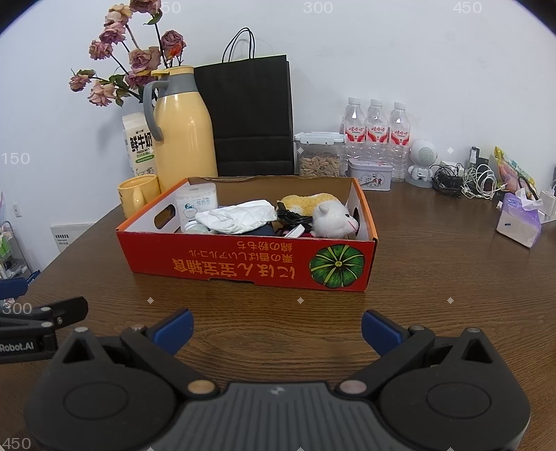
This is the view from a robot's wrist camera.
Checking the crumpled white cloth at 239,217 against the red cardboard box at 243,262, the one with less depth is the red cardboard box.
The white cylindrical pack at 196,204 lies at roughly 14.5 inches from the camera.
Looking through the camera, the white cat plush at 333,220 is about 12.8 inches away.
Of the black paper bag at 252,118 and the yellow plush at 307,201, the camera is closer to the yellow plush.
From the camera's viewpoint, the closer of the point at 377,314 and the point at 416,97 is the point at 377,314.
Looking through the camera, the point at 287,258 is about 10.9 inches away.
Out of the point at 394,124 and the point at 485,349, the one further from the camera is the point at 394,124.
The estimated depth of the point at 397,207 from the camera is 19.8 inches.
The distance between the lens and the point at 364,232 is 11.9 inches.
